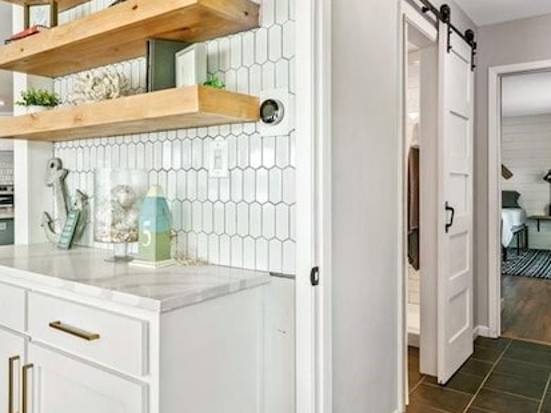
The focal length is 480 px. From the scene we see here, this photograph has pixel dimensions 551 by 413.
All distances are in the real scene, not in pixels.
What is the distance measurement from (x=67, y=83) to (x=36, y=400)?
55.2 inches

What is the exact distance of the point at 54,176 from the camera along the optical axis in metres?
2.19

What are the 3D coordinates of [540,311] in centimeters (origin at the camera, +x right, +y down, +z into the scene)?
(243, 96, 473)

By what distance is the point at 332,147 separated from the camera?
1832 millimetres

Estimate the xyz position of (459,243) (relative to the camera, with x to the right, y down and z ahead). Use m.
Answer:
(1.17, 0.23, 3.23)

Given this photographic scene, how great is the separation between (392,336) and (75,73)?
196 cm

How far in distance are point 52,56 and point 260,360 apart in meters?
1.41

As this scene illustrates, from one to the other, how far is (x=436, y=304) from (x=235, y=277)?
1861mm

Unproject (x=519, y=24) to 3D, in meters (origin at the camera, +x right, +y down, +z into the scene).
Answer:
(1.89, -1.42, 3.84)

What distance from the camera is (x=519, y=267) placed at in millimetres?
7165

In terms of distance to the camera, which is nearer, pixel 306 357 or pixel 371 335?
pixel 306 357

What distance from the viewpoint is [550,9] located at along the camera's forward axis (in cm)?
364

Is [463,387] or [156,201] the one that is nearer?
[156,201]

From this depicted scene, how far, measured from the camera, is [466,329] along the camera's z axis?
135 inches

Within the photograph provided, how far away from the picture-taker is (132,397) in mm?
1252

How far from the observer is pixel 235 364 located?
1488 millimetres

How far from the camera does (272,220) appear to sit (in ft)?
5.19

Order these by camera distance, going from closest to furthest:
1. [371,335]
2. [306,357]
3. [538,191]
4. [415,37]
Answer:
[306,357]
[371,335]
[415,37]
[538,191]

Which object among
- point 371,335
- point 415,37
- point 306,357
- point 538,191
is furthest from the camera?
point 538,191

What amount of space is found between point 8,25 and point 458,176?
3.46 metres

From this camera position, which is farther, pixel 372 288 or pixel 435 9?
pixel 435 9

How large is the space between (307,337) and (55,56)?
56.9 inches

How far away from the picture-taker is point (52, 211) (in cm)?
227
